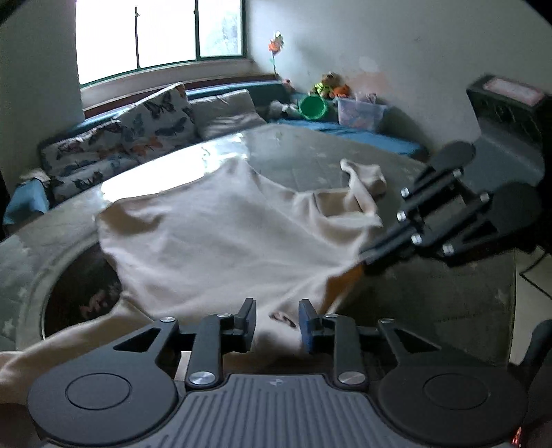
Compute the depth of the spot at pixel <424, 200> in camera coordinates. About 19.9 cm
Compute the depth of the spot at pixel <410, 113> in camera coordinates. About 166.7 cm
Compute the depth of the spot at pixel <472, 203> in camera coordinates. About 15.3 cm
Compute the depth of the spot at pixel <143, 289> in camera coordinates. About 22.0 cm
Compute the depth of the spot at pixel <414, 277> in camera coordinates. About 24.2 cm
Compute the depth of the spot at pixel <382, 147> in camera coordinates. About 152.5 cm
